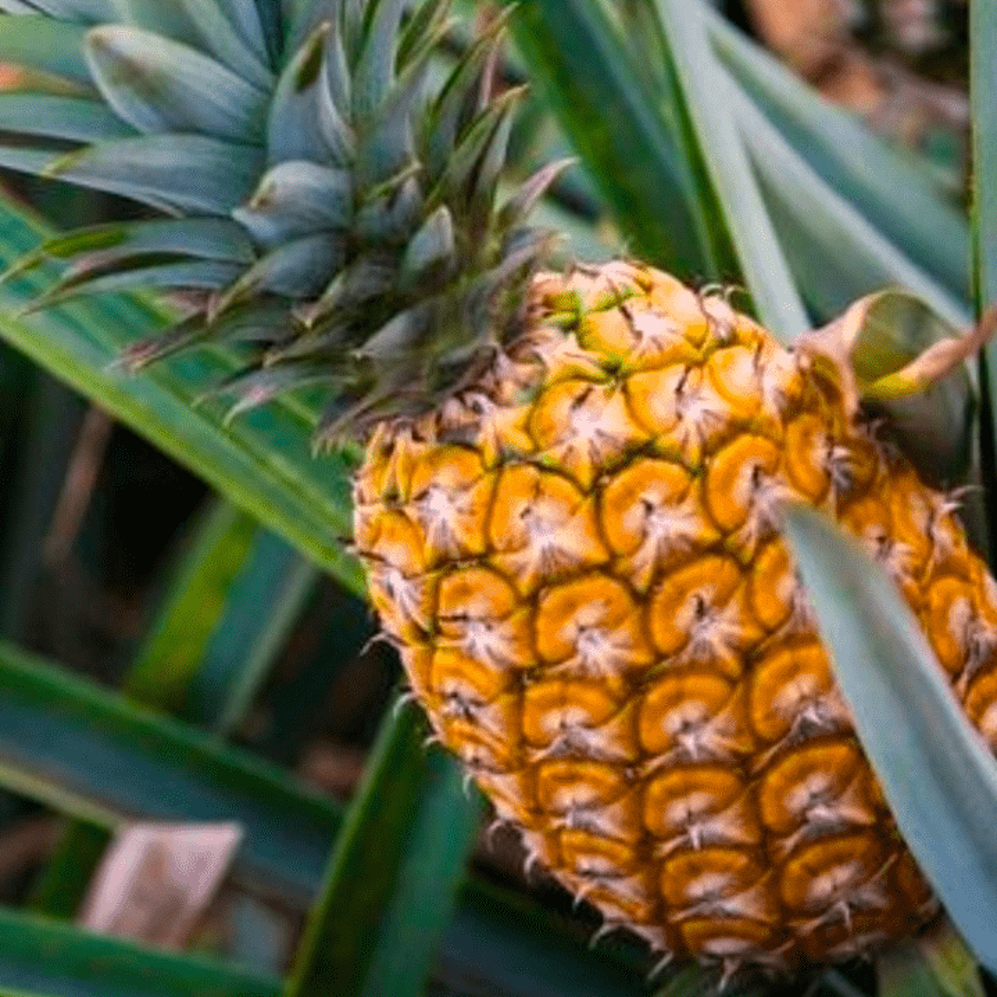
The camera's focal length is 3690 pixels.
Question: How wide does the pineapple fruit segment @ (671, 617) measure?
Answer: 11 centimeters

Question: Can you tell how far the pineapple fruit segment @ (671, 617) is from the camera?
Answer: 77 centimeters

